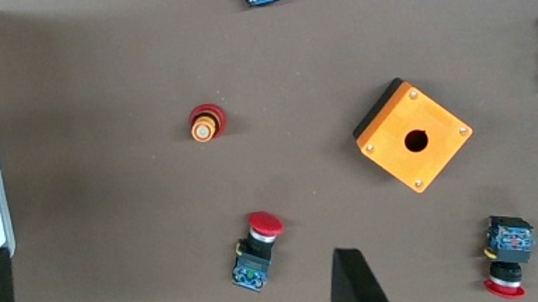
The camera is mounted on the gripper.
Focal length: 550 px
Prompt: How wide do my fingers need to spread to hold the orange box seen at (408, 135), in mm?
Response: 82 millimeters

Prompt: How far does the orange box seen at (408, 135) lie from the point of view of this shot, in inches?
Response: 19.8 inches

